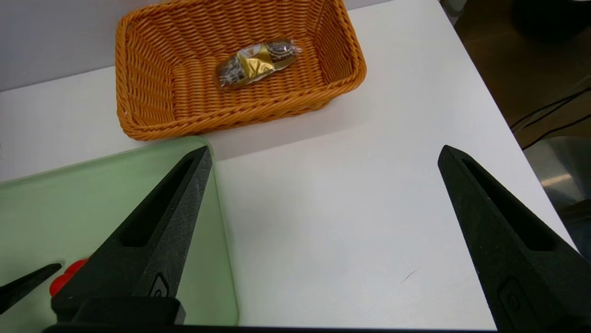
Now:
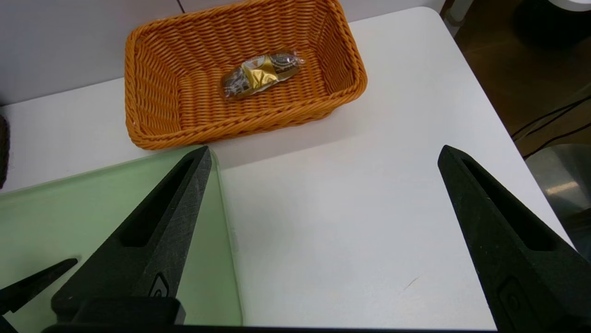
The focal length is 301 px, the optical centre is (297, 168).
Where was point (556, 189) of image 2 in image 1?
[550, 181]
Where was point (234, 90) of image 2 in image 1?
[230, 80]
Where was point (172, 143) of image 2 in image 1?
[166, 134]
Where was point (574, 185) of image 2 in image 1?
[568, 177]
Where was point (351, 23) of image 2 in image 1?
[349, 11]
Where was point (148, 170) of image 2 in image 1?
[142, 162]
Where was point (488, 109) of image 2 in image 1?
[487, 100]
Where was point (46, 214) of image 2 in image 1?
[36, 206]
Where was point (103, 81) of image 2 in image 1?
[94, 70]
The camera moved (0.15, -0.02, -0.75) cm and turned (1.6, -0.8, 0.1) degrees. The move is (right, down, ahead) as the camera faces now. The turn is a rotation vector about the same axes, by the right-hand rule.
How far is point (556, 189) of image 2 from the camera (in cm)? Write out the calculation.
In image 1: (550, 181)
Lens distortion: small
Corrected for the turn = (550, 181) rotated by (-1.6, 0.8, -0.1) degrees = (558, 189)
Disparity in x = 558 - 556 = 2 px, too small to triangulate
Depth ~ 112.1 cm
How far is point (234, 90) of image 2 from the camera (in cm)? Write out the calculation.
In image 1: (230, 80)
Lens distortion: small
Corrected for the turn = (230, 80) rotated by (-1.6, 0.8, -0.1) degrees = (235, 89)
Disparity in x = 235 - 234 = 1 px, too small to triangulate
Depth ~ 43.0 cm
